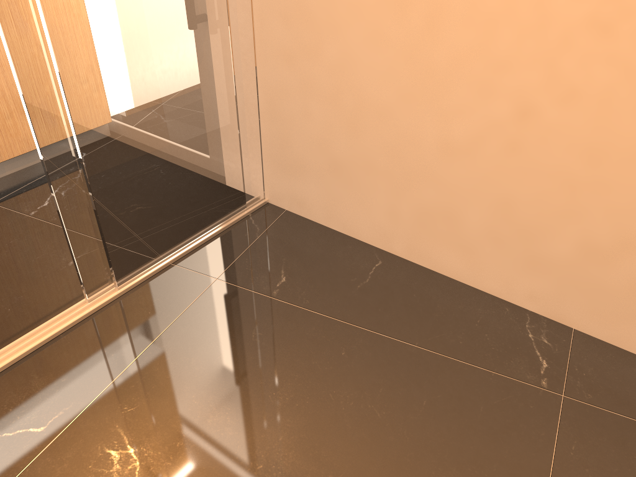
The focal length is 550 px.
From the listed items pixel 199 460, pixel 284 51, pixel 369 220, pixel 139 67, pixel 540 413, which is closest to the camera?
pixel 199 460

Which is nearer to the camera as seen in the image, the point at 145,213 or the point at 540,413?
the point at 540,413

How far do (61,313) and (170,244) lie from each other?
0.49 meters

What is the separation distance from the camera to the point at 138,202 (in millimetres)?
2081

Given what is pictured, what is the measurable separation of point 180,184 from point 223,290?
46 centimetres

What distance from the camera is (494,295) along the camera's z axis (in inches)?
84.8

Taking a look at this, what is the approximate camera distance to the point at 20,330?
2000mm

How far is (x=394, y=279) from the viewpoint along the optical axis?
224 cm

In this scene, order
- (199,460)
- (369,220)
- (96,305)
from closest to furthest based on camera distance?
(199,460), (96,305), (369,220)

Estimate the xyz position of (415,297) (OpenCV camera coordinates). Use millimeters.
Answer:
(379, 231, 2146)

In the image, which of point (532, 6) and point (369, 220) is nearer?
point (532, 6)

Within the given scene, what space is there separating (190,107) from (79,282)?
0.84 m

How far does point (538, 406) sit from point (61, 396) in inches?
59.4

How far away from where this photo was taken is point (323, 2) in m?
2.01

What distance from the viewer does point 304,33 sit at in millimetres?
2123

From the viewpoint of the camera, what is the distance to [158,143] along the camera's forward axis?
2062mm

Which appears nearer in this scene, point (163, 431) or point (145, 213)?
point (163, 431)

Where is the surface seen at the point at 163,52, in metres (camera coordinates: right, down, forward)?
(-0.54, -0.65, 1.94)

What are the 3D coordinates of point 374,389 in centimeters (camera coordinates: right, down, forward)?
(18, 49, 178)

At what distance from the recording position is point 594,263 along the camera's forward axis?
1.84 metres

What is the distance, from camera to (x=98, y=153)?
1868 millimetres

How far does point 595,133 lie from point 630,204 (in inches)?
9.7

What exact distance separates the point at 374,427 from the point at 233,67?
1479 mm
